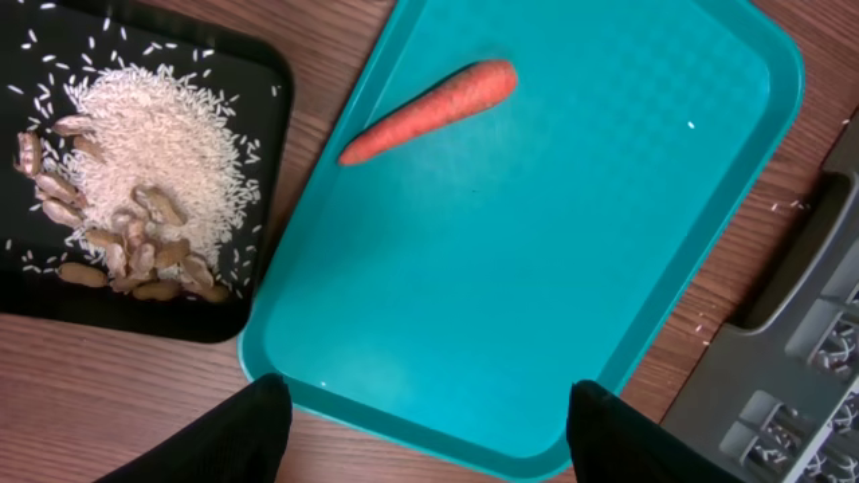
**Question:** A person faces the camera. To push the rice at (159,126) toward the carrot, which way should they slide it, their left or right?
**Answer:** Left.

**Question:** Sweeping the rice farther from the carrot: fingers go on which side of the rice, right or left, in the camera view?
**Answer:** Right.

**Question:** Pushing it away from the image centre, which direction does the black tray at (248,66) go: right or left?
**Answer:** Left.

